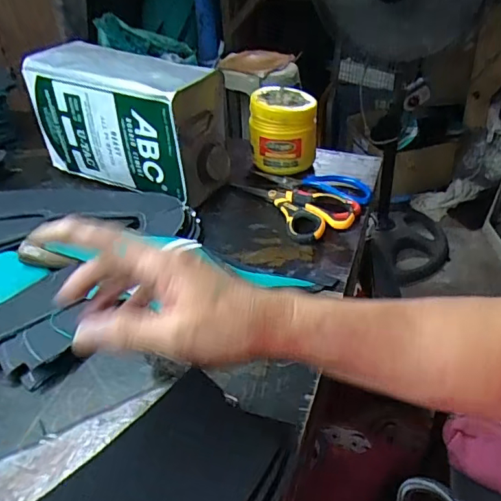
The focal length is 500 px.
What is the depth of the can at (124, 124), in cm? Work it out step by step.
Edges: (30, 101), (226, 143)
Real span parallel to the image plane: about 26.7 cm
Apparent span = sqrt((226 - 30)^2 + (143 - 101)^2) = 200 px
Depth = focal length * real span / apparent span = 500 * 26.7 / 200 = 66.8 cm
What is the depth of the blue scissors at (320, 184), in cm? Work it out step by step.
Edges: (253, 170), (371, 198)
Real span parallel to the image plane: about 17.2 cm
Apparent span = sqrt((371 - 253)^2 + (198 - 170)^2) = 121 px
Depth = focal length * real span / apparent span = 500 * 17.2 / 121 = 71.1 cm
